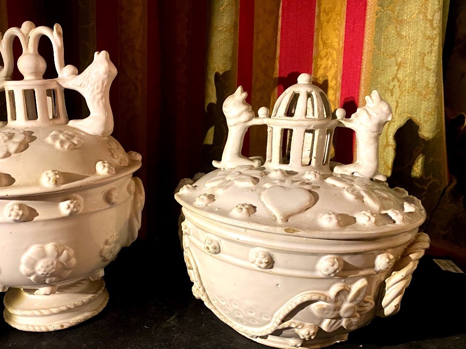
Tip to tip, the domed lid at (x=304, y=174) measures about 247 mm.
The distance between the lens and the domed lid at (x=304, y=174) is 642 mm.
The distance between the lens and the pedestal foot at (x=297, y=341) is 636 mm.
